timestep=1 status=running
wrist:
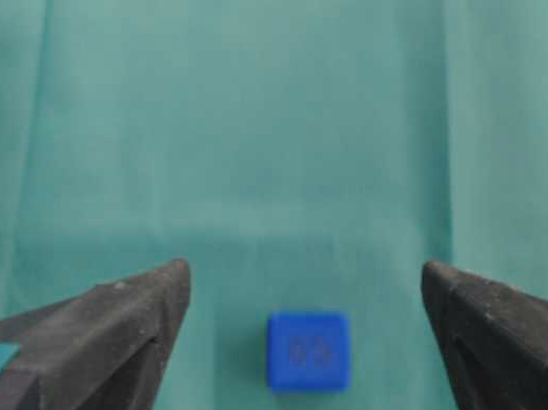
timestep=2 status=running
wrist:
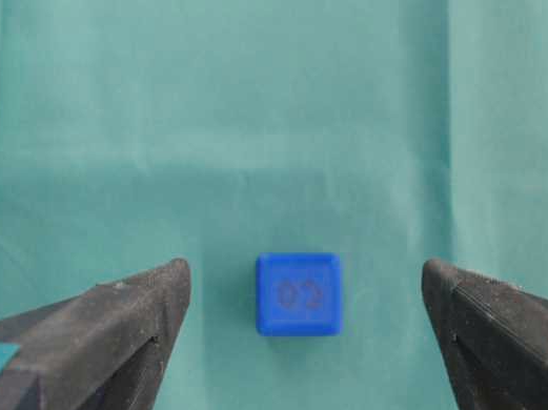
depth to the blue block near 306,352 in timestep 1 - 32.0 cm.
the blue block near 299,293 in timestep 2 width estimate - 4.0 cm.
